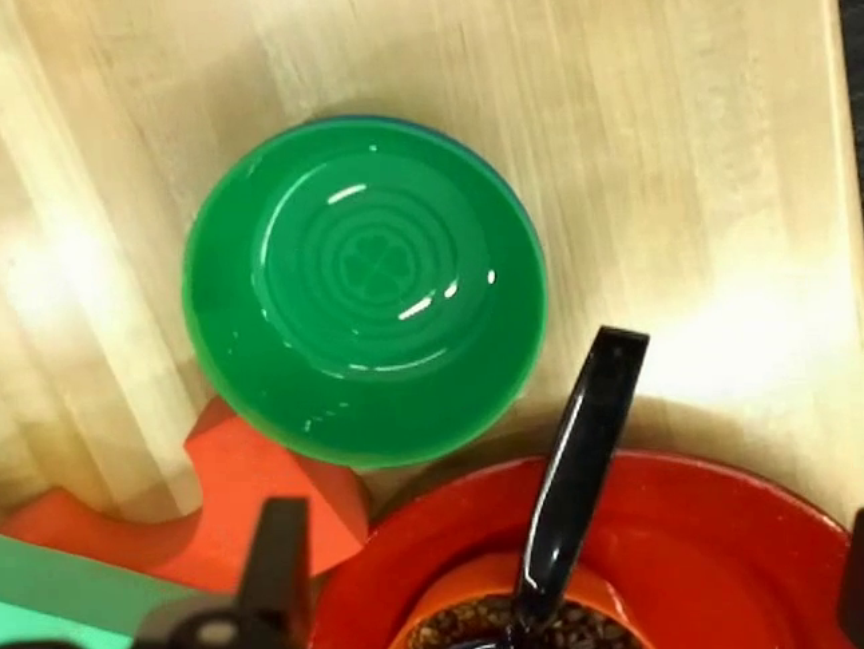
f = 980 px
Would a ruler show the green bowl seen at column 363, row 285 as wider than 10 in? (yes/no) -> No.
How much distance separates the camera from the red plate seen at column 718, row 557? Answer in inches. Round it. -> Approx. 16 in.
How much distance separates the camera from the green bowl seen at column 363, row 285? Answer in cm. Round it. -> Approx. 36 cm.
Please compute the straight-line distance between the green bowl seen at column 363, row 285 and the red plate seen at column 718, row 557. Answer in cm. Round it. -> Approx. 18 cm.
